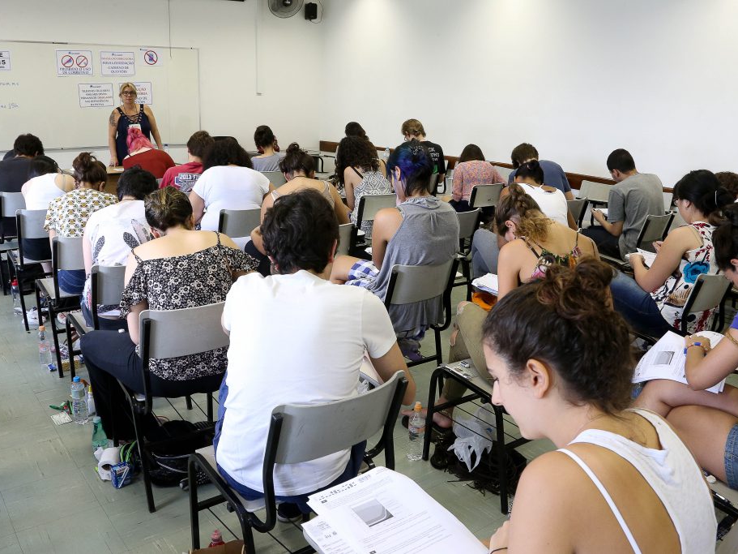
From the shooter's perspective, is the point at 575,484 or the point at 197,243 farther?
the point at 197,243

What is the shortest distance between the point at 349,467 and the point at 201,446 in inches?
40.5

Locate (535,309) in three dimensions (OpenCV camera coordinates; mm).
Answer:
(282, 55, 1028)

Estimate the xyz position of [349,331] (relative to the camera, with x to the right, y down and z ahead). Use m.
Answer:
(-0.05, 0.15, 1.64)

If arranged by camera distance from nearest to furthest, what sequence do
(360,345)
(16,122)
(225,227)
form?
(360,345) → (225,227) → (16,122)

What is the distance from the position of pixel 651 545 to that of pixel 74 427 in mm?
2755

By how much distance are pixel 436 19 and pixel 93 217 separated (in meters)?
5.85

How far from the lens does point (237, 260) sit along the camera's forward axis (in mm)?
2440

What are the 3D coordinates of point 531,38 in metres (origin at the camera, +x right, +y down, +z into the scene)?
(1.73, -2.55, 6.51)

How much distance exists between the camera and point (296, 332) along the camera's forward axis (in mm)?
1578

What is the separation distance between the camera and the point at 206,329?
2257 millimetres

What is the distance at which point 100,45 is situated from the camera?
7815 millimetres

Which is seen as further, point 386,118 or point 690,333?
point 386,118

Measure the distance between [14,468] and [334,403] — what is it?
1.86 metres

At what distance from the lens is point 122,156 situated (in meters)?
7.31

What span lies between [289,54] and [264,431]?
8650 mm

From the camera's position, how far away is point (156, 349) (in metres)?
2.23

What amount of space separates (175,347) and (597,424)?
5.44ft

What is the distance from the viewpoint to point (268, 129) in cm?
563

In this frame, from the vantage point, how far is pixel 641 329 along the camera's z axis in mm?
3376

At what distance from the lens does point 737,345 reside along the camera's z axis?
1.83 meters

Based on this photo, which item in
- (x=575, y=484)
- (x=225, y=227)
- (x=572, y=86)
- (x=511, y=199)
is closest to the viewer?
(x=575, y=484)

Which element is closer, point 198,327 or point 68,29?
point 198,327
